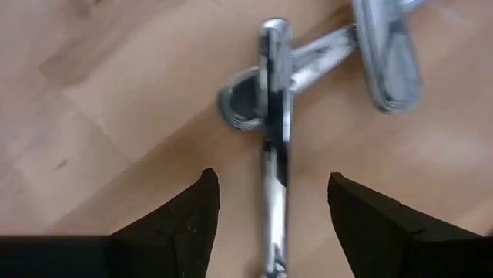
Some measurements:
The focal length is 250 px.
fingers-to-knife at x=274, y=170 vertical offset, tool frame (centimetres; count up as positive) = 1.1
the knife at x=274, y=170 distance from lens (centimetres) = 9.9
